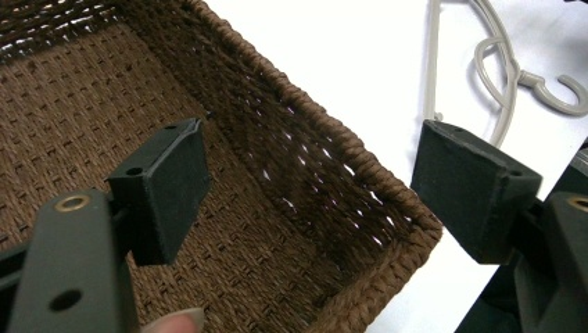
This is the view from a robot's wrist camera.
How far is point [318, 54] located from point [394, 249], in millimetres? 264mm
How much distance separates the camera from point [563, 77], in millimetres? 347mm
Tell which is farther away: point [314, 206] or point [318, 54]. point [318, 54]
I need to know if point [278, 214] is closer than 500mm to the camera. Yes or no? yes
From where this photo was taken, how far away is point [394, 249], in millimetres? 124mm
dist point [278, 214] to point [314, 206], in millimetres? 46mm
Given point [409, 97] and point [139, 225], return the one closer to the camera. point [139, 225]
